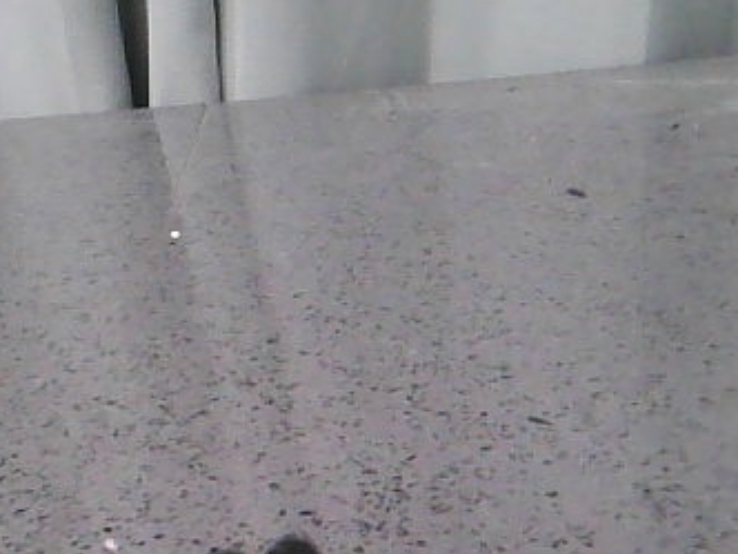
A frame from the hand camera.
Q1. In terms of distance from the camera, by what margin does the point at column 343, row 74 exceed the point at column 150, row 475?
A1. That's about 36.7 centimetres.

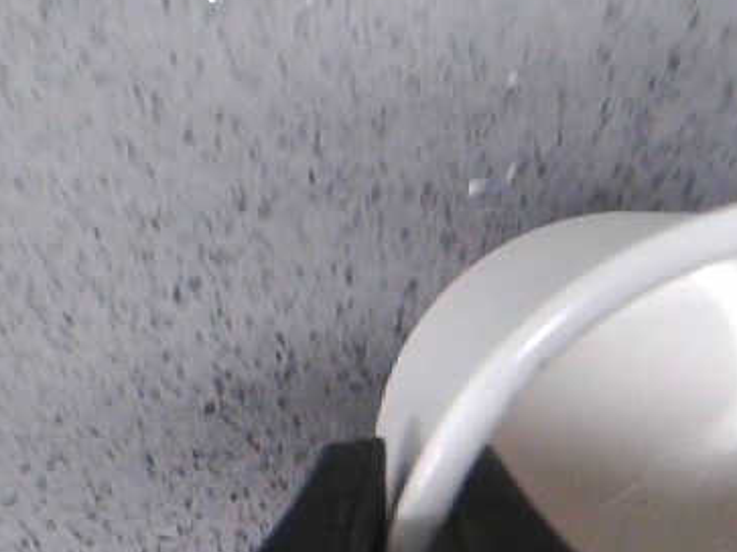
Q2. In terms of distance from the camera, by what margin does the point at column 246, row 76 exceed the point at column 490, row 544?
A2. That's about 15.4 centimetres.

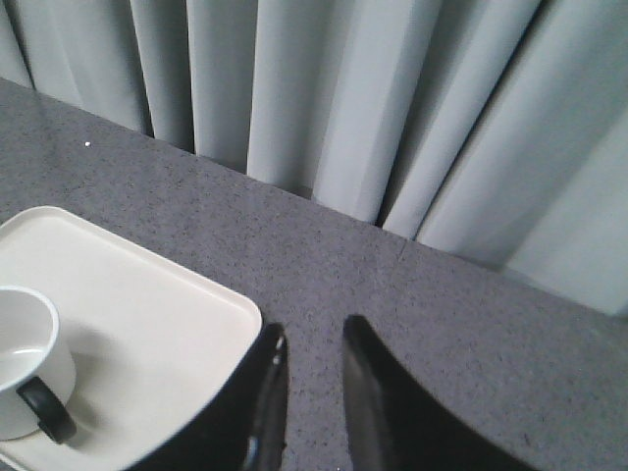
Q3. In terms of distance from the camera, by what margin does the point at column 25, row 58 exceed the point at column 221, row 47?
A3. That's about 13.6 centimetres.

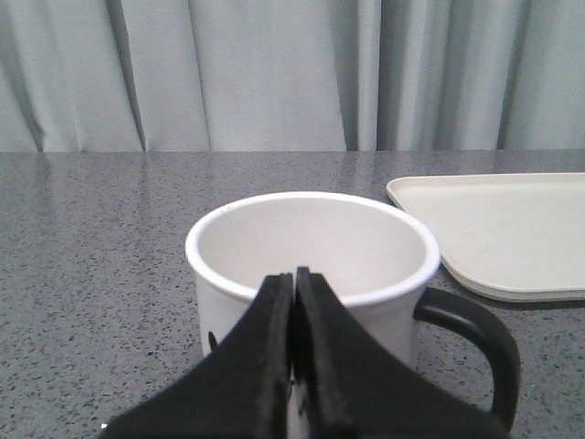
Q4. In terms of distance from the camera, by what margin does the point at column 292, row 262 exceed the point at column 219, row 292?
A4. That's about 8.4 centimetres.

